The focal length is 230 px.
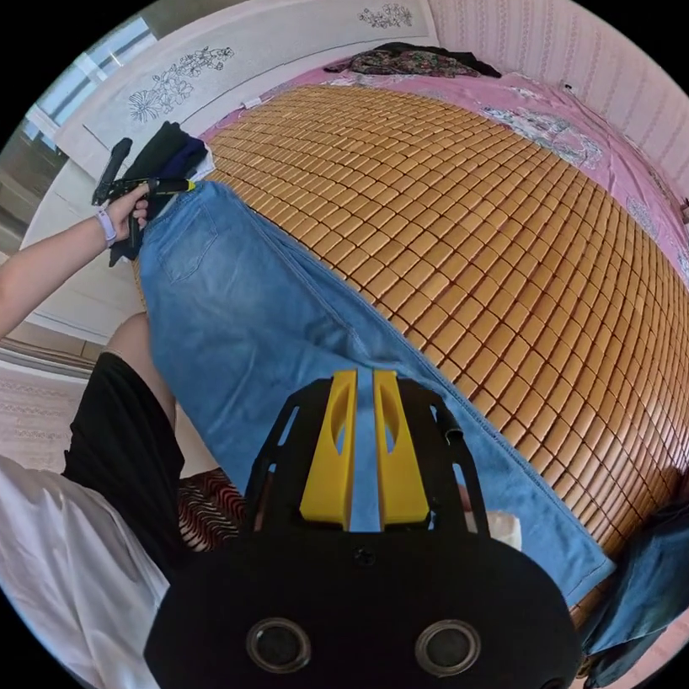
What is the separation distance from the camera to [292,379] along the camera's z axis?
262 mm

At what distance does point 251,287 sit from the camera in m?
0.30

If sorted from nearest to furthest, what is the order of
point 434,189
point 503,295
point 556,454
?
point 556,454, point 503,295, point 434,189

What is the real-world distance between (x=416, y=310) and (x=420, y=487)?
235mm

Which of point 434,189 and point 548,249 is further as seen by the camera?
point 434,189

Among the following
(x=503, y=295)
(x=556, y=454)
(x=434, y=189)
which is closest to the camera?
(x=556, y=454)

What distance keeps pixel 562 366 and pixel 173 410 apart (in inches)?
25.61

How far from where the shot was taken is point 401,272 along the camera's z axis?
11.33 inches

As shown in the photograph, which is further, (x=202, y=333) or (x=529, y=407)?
(x=202, y=333)

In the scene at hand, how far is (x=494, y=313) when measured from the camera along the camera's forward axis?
25.3 cm

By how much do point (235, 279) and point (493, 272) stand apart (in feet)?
1.16

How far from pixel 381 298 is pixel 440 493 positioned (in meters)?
0.25

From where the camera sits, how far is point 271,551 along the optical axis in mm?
41

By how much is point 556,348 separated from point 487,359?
0.10m

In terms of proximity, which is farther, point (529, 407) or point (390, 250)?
point (390, 250)

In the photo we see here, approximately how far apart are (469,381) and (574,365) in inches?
6.06

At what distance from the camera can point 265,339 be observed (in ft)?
0.93

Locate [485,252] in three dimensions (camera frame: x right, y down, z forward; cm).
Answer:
(18.9, -13.2, 27.6)

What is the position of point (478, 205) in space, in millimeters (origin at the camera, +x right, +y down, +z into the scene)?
(203, -225, 299)

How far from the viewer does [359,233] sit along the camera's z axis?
31.7cm

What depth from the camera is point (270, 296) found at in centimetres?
29.3

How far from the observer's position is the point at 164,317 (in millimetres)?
338

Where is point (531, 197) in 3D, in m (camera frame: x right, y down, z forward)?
(0.312, -0.267, 0.284)
